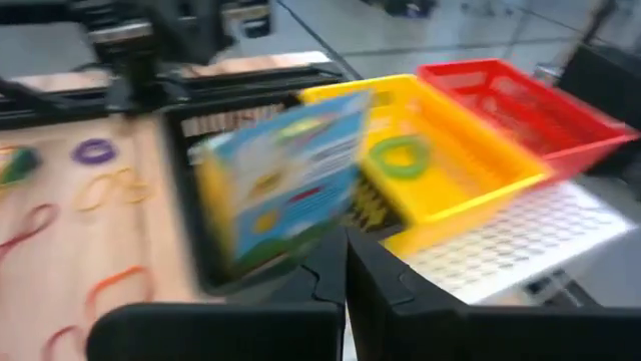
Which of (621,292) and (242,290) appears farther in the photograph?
(621,292)

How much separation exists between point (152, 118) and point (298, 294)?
57.0 centimetres

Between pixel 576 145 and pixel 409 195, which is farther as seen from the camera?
pixel 576 145

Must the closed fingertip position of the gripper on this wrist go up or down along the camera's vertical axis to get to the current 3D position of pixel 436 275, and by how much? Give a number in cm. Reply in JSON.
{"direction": "down", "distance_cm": 4.1}

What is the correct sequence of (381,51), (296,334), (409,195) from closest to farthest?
(296,334)
(409,195)
(381,51)

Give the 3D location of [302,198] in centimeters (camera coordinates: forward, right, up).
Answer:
(15.3, -0.7, -0.7)

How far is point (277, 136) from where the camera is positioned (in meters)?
0.12

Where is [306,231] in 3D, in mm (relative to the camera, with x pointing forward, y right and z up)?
(171, -5, -25)

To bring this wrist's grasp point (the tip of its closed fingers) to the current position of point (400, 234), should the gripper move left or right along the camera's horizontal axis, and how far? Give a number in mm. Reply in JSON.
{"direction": "right", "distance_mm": 35}

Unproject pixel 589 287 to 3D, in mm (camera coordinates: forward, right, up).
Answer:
(1349, 1145, -433)

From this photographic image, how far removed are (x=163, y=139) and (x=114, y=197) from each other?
256mm

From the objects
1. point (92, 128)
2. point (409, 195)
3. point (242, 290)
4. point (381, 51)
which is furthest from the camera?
point (381, 51)

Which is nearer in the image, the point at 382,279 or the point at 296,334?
the point at 296,334

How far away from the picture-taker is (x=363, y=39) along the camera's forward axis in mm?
3214

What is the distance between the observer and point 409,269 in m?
0.07

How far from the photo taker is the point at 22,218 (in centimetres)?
37.7

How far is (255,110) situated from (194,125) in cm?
4.8

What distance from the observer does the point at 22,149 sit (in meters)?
0.42

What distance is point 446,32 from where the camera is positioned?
360.5 centimetres

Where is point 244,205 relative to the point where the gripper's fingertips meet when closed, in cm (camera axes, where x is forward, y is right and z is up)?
(2.3, -4.0, 1.0)

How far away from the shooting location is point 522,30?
3.96 m

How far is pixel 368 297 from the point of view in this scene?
0.240 feet

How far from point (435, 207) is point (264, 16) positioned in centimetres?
27.4

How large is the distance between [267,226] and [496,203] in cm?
14.5

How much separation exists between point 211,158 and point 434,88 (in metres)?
0.23

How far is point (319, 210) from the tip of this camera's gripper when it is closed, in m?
0.06

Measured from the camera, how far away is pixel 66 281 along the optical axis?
327 mm
